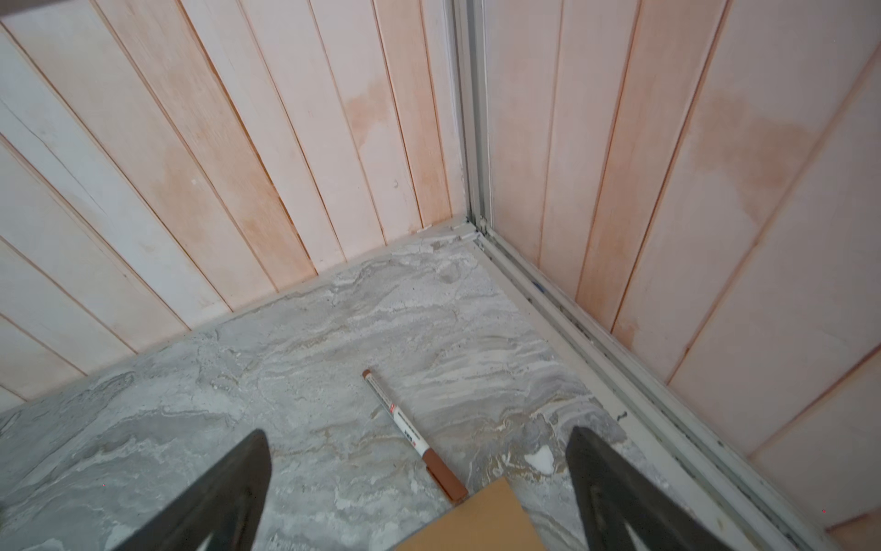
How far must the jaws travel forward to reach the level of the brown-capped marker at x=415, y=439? approximately 12.0 cm
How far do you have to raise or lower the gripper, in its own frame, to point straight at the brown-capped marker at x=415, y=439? down by 15.9 cm
